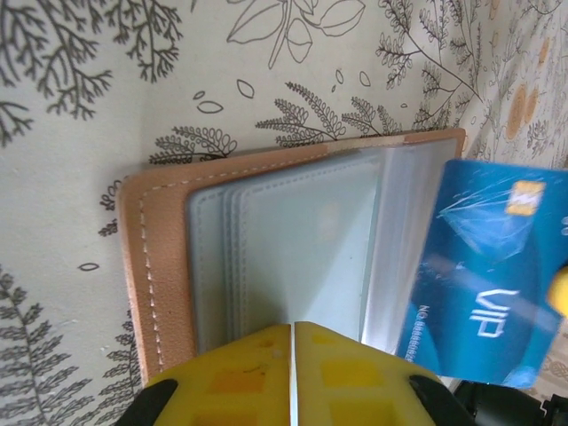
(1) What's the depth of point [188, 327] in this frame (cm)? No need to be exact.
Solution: It's 7 cm away.
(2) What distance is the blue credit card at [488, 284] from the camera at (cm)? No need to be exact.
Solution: 13 cm or so.
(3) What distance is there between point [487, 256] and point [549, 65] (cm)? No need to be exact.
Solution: It comes to 25 cm.
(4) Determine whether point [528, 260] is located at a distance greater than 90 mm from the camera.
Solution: Yes
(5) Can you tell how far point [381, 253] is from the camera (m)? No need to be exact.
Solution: It's roughly 0.13 m from the lens.
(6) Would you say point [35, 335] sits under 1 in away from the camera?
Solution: No
